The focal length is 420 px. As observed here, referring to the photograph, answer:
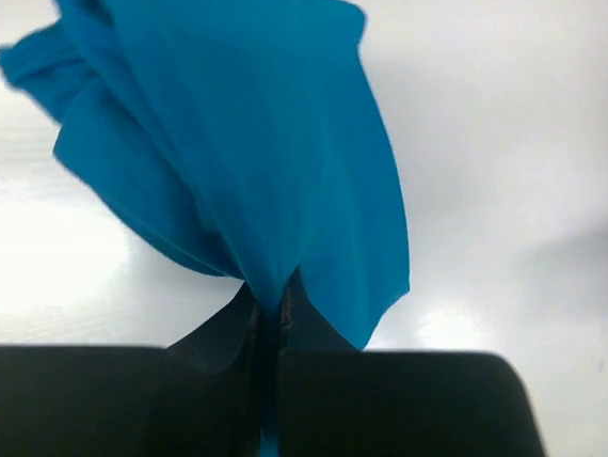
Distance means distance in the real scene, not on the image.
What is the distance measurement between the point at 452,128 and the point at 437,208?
0.062 m

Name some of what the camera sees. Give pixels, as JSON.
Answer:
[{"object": "blue cloth", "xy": [241, 144]}]

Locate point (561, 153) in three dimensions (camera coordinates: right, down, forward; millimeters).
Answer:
(220, -64, 359)

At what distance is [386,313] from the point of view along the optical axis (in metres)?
0.316

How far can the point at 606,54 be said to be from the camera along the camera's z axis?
366 mm

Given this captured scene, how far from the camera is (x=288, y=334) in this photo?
3.33 inches

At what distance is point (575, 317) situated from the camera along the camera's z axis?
0.382 metres

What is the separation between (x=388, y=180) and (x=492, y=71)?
0.425ft

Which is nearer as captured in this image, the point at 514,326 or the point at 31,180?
the point at 31,180

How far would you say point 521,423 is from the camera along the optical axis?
31 millimetres

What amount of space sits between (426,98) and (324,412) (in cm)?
31.4

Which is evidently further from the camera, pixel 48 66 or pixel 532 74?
pixel 532 74

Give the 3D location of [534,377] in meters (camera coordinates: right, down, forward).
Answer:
(0.203, 0.131, 0.372)

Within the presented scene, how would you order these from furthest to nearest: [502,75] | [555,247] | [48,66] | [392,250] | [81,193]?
[555,247] > [502,75] > [392,250] > [81,193] > [48,66]

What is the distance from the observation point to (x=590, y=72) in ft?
1.187

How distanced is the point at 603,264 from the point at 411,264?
0.673 ft

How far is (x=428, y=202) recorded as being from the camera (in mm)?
320

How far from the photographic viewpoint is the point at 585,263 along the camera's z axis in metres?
0.380
